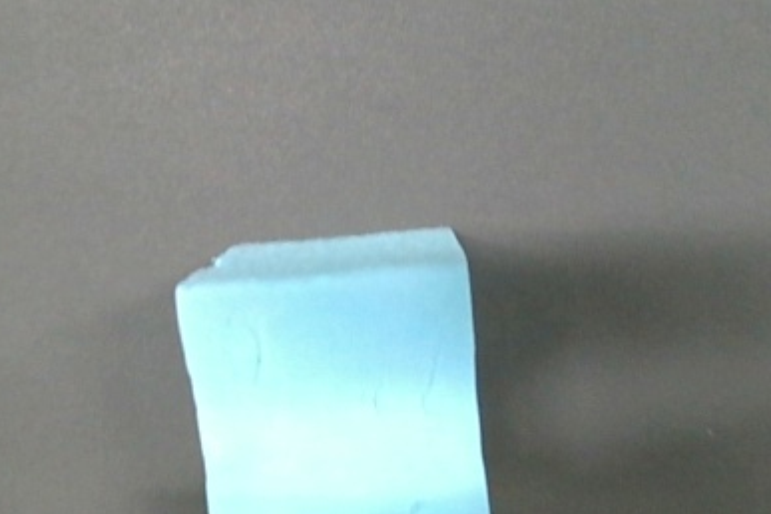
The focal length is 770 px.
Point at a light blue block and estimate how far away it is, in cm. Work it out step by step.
Pixel: (327, 347)
Opposite edges: (198, 412), (475, 387)
Size in the image = √((475 - 198)² + (412 - 387)²) = 278 px
True size ≈ 5.6 cm
Distance = focal length × true size / size in the image = 770 × 5.6 / 278 = 15.5 cm
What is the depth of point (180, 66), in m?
0.20
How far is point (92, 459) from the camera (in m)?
0.22
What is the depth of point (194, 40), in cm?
20.0
